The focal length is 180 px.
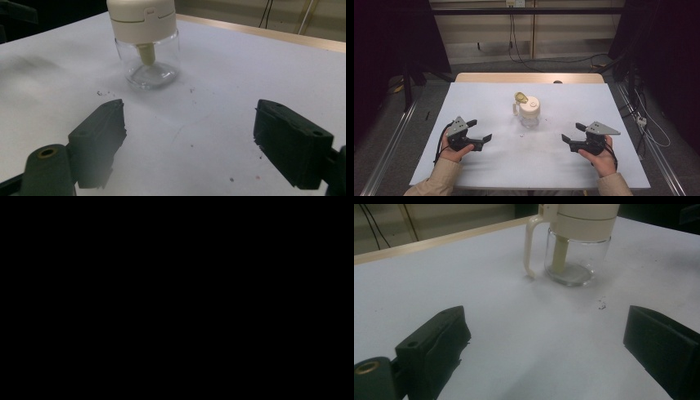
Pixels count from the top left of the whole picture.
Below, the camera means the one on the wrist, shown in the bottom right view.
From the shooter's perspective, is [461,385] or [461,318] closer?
[461,318]

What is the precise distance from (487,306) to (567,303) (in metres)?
0.10

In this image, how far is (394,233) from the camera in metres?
1.14

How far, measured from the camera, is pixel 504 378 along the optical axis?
154 mm

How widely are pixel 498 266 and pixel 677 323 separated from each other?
25.6cm

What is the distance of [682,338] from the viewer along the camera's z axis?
63 millimetres

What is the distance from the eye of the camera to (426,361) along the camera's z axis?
0.06 metres

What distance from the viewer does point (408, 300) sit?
0.22 m

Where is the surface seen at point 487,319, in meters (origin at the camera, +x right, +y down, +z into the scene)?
(-0.046, 0.020, 0.205)

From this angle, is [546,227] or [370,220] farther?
[370,220]

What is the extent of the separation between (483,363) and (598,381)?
0.10 m

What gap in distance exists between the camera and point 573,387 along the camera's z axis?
0.15m

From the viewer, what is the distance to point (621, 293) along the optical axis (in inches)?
9.99

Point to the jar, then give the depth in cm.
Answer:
(572, 242), 21.6 cm

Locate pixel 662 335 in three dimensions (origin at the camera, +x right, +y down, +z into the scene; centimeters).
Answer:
(5.4, 1.3, 7.0)

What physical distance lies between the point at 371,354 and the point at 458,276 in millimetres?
141

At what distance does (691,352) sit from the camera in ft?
0.20

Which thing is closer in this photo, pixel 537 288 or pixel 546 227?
pixel 537 288
